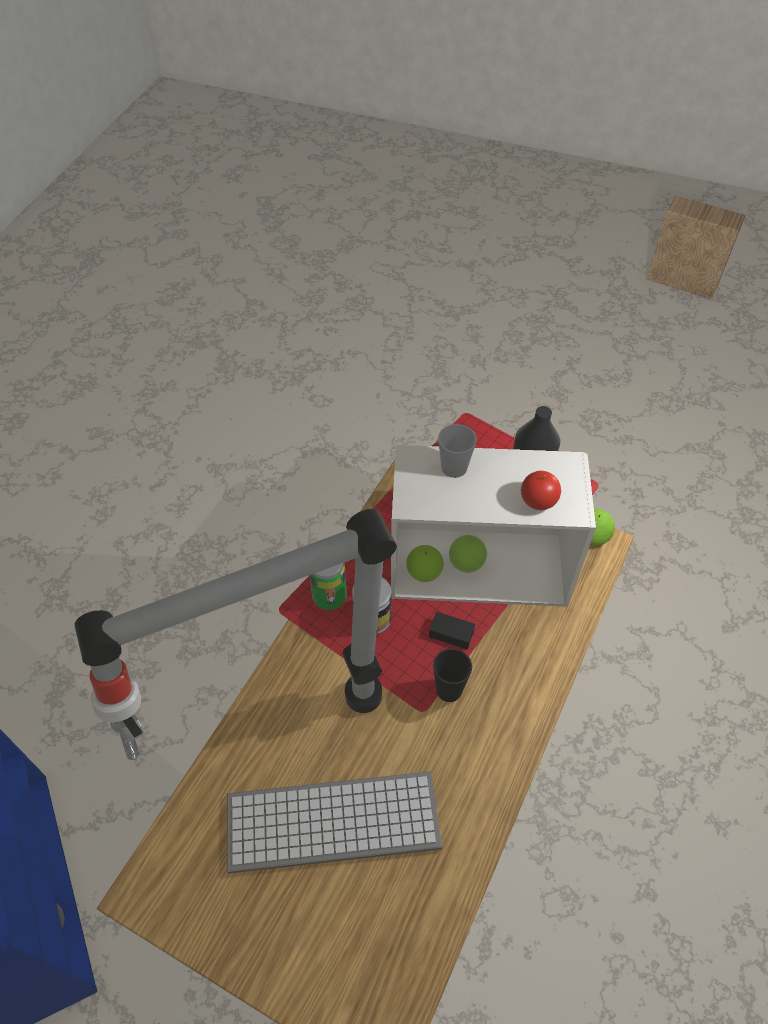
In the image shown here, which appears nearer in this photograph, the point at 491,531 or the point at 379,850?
the point at 379,850

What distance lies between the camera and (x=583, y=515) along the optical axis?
1.49 meters

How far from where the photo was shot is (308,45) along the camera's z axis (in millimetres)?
4035

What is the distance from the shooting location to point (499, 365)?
317.8 cm

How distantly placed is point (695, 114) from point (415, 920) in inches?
140.67

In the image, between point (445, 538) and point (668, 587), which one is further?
point (668, 587)

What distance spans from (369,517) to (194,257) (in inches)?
107.93

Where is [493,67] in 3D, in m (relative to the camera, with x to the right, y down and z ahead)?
(0.495, -2.007, 3.818)

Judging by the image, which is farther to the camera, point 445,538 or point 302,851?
point 445,538

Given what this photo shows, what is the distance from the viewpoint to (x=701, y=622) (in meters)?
2.54

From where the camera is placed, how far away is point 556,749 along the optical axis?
2.31 metres

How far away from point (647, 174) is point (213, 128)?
2094 mm

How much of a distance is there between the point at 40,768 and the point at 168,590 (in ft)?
2.01

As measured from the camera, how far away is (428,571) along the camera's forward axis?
167.3cm

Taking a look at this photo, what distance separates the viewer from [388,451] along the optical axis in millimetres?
2931

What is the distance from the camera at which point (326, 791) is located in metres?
1.47

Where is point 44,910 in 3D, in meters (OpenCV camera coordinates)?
(-0.759, 0.891, 1.890)
